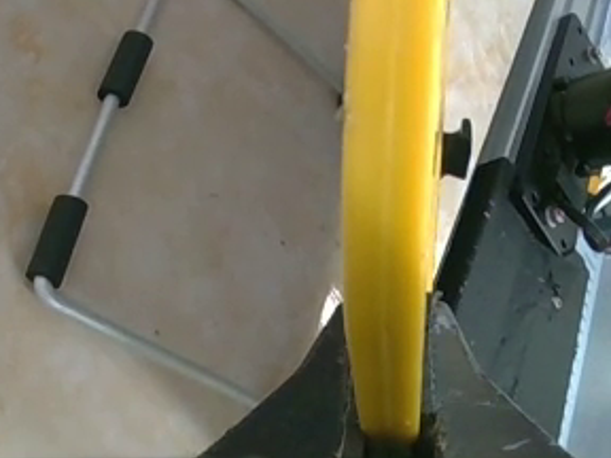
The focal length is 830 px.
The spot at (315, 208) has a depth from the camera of 35 cm.
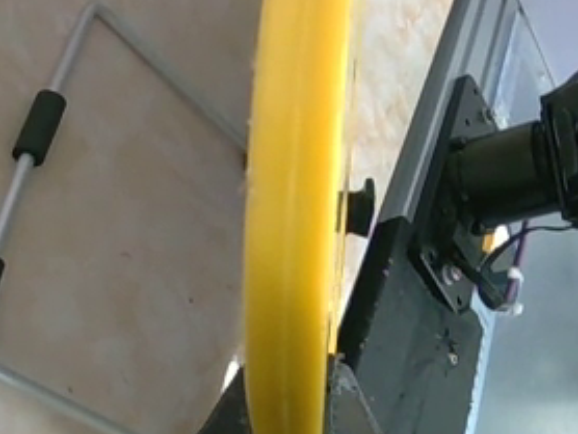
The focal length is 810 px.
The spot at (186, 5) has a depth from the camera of 36 cm.
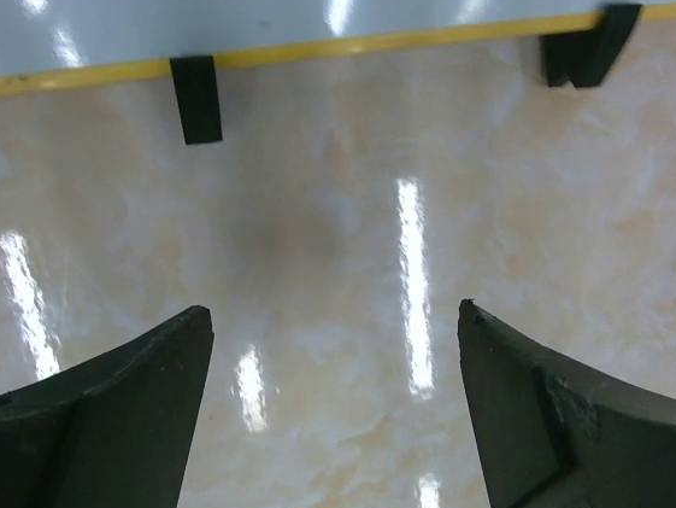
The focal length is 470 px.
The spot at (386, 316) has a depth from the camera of 21 cm.
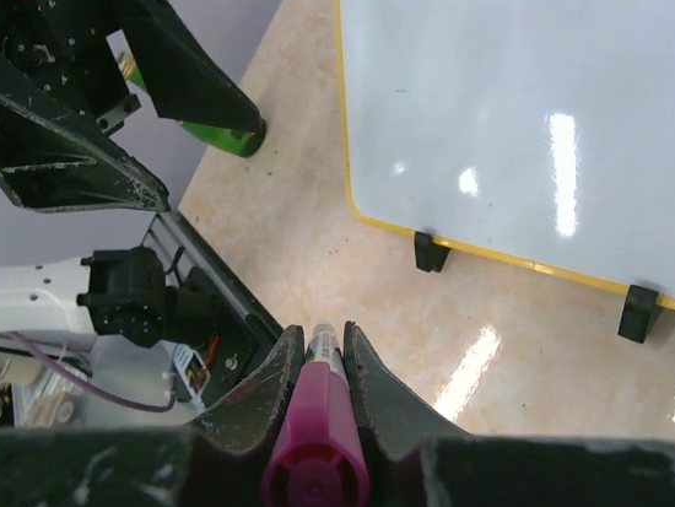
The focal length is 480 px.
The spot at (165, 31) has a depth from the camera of 25 cm.
